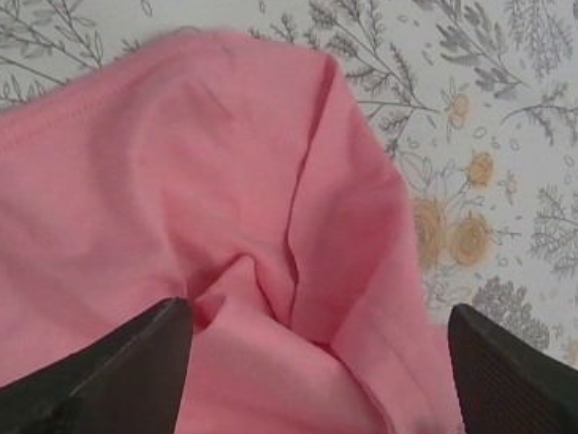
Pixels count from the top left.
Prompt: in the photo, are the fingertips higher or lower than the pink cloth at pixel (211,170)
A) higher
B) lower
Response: B)

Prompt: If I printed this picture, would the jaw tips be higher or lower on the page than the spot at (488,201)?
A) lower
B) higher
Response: A)

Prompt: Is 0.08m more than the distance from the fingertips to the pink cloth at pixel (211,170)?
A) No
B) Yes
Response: A)

